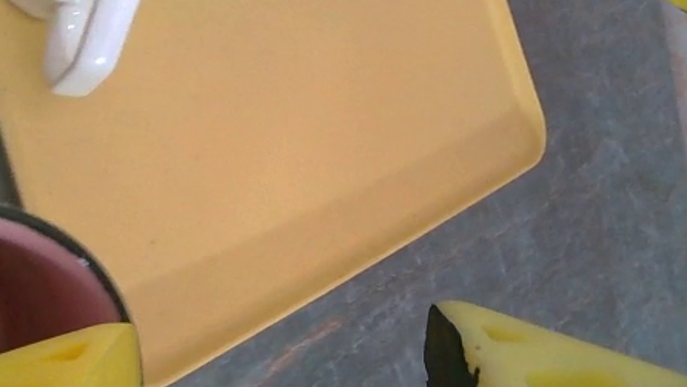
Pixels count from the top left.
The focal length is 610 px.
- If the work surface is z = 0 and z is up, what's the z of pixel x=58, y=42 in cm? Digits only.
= 2.5
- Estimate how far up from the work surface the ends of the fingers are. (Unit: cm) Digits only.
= 17.9
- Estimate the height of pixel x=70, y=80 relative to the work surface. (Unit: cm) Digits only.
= 4.0
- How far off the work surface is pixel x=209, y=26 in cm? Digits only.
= 0.0
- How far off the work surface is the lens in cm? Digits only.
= 25.8
